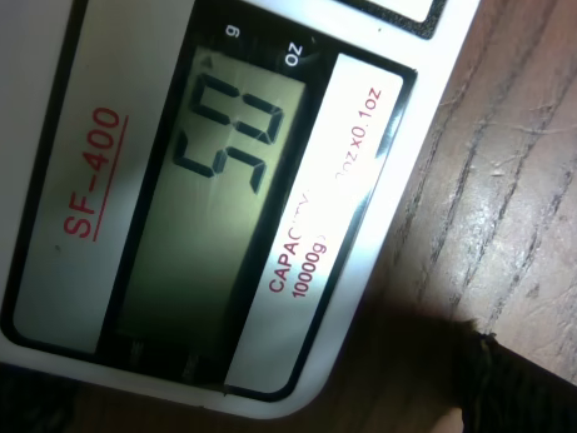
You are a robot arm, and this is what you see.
Estimate depth: the point at (314, 83). I need it in cm.
Answer:
7.1 cm.
Please tell me the depth of the point at (59, 157) as seen from the camera. I need it in cm.
Answer:
6.7 cm.
The point at (283, 349) — depth, in cm?
Answer:
8.1 cm.
Work out how far the point at (55, 270) is from the camera's viewpoint. I need it in cm.
Answer:
7.1 cm.
what is distance of the point at (31, 406) to the camera
I need it in cm.
Answer:
7.9 cm.
I'd like the distance from the camera to the point at (173, 300). I need it in cm.
Answer:
7.5 cm.
What's the range from the camera to the point at (338, 142), in cm?
Answer:
7.3 cm.
